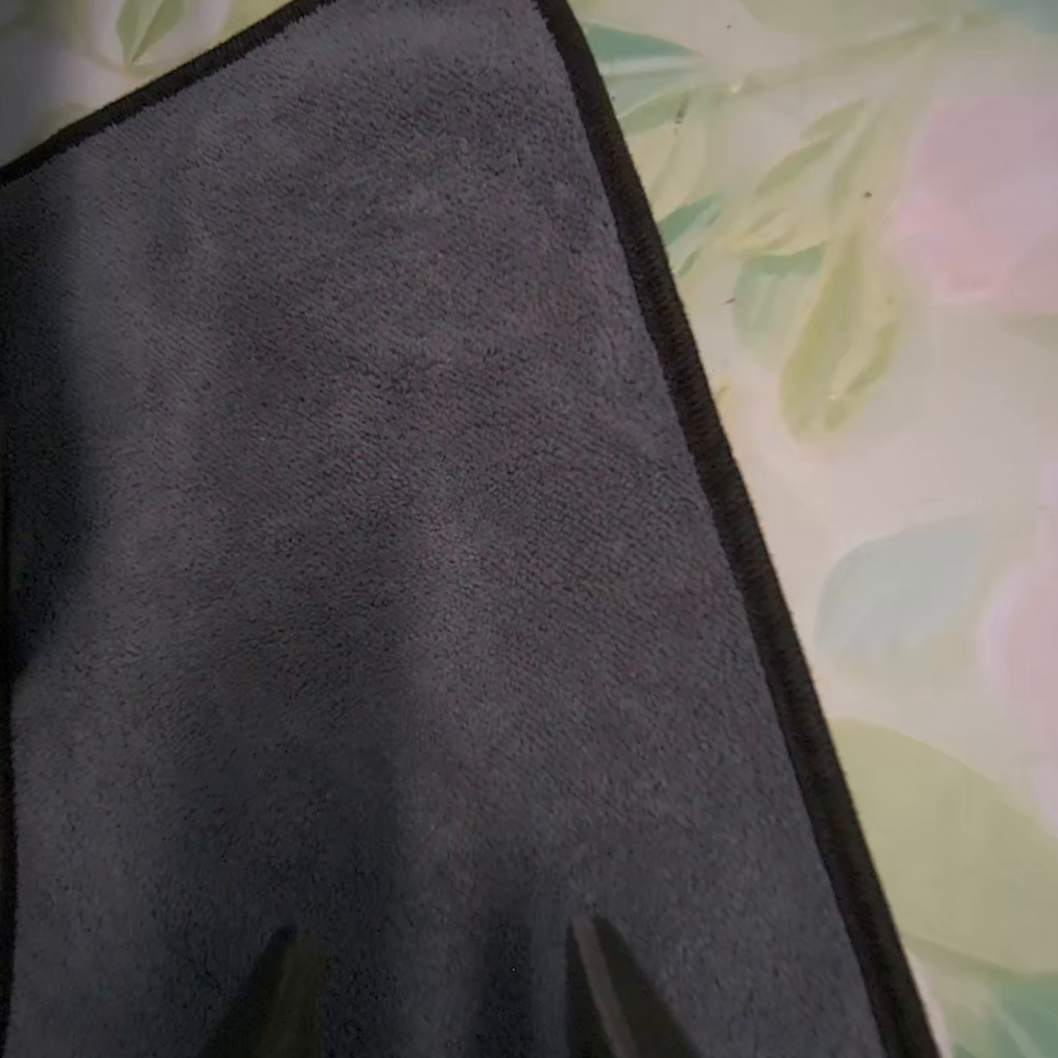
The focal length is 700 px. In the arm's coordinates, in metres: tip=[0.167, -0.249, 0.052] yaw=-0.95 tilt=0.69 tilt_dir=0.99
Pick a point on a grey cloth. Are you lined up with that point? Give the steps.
Grey cloth: pixel (392, 697)
Going straight down, the gripper lands at: (513, 831)
Offset right in the image ≈ -0.025 m
Offset up in the image ≈ 0.023 m
Image right, in the arm's axes = (cos(yaw), sin(yaw)) = (cos(-0.95), sin(-0.95)) = (0.582, -0.813)
Image up, in the arm's axes = (-sin(yaw), cos(yaw)) = (0.813, 0.582)
Move = offset right × image right + offset up × image up = -0.025 × (0.582, -0.813) + 0.023 × (0.813, 0.582) = (0.004, 0.034) m
Goal = tip + move = (0.167, -0.249) + (0.004, 0.034) = (0.171, -0.215) m
Length of the move = √(0.004² + 0.034²) = 0.034 m
Lined up (within 0.02 m)? 0.034 ≥ 0.02, so no
